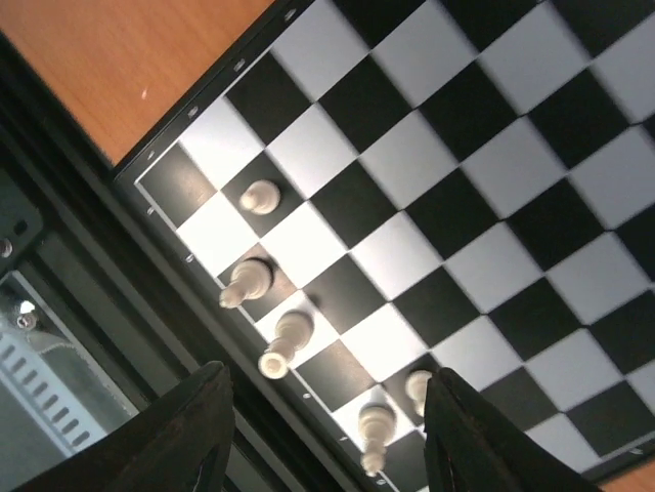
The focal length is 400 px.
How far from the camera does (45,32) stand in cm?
21.3

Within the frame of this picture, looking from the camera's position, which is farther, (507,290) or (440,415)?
(507,290)

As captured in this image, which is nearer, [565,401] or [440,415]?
[440,415]

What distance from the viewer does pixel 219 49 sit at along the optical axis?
20.0cm

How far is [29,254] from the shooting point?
0.245m

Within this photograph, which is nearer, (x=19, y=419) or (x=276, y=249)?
(x=276, y=249)

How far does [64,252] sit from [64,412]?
4.37 inches

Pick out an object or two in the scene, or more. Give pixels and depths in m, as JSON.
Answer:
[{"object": "metal rail", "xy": [38, 362], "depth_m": 0.260}]

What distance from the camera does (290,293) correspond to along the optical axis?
0.203 meters

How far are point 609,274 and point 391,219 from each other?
0.327 feet

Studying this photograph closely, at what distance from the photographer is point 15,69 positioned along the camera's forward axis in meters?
0.243

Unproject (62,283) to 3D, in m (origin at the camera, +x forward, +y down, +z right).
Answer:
(0.249, 0.024, -0.166)

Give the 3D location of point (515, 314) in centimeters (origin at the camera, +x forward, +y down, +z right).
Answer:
(18.8, 3.2, 8.8)

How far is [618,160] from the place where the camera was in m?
0.167

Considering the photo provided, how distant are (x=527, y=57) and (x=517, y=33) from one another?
0.011m

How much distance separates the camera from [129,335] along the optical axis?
248mm

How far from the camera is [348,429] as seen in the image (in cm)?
21.4

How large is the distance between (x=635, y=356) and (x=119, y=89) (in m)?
0.289
